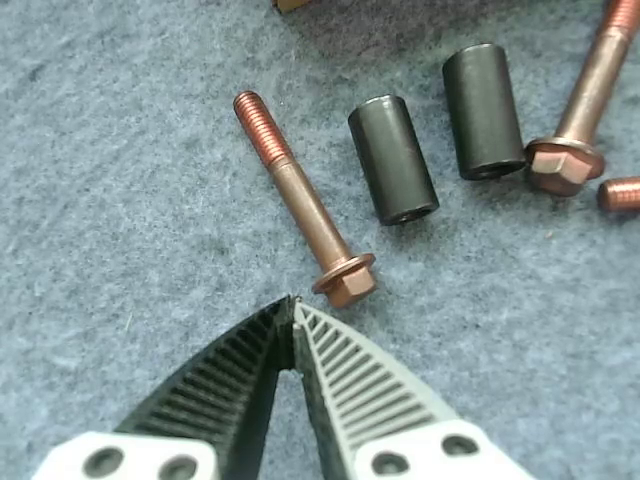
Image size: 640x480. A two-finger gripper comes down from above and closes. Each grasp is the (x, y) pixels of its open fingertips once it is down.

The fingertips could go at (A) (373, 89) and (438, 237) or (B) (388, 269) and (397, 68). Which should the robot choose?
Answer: A

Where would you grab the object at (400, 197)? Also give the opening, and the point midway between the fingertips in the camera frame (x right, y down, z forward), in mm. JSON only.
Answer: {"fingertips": [[330, 93], [461, 246]], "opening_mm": 62, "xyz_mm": [22, -22, 136]}

